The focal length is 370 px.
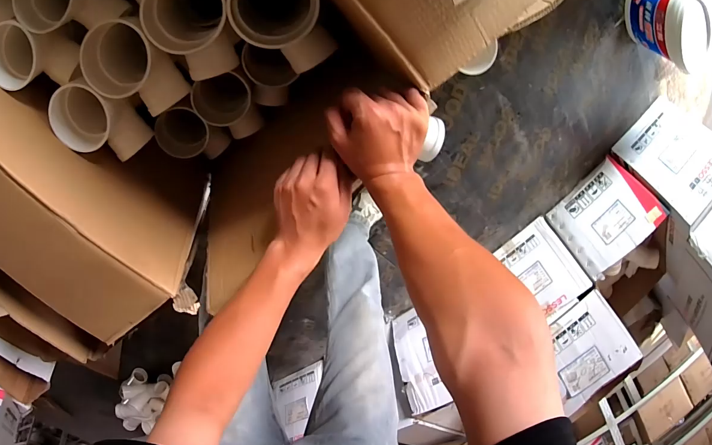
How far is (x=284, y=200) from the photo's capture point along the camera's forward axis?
431 millimetres

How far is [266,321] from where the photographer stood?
1.317 feet

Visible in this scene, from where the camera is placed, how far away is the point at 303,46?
491mm

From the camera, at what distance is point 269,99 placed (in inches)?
27.41

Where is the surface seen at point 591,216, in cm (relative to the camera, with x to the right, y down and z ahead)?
(80.5, -0.1, 106.1)

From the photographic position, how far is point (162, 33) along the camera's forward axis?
0.403 m

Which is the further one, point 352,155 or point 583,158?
point 583,158

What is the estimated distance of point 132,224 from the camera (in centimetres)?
50.8

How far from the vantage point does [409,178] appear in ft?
1.281

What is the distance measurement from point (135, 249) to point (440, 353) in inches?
18.37

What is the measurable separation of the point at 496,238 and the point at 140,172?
44.93 inches

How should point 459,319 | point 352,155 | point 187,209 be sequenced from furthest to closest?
1. point 187,209
2. point 352,155
3. point 459,319

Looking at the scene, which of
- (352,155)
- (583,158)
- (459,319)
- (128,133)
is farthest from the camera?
(583,158)

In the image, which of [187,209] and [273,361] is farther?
[273,361]

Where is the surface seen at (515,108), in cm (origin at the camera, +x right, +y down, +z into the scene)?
(47.8, -31.8, 96.9)

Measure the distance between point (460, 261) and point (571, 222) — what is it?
1.058 metres

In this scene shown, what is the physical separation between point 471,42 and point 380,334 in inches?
20.11

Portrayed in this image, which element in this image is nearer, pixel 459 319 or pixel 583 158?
pixel 459 319

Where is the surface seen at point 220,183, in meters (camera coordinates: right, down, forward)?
(-0.299, -0.085, 0.773)

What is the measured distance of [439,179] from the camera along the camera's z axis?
1.073m

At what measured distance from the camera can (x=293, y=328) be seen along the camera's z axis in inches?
54.69

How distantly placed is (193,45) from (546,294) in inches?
45.40

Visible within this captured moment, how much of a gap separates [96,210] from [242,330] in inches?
11.83
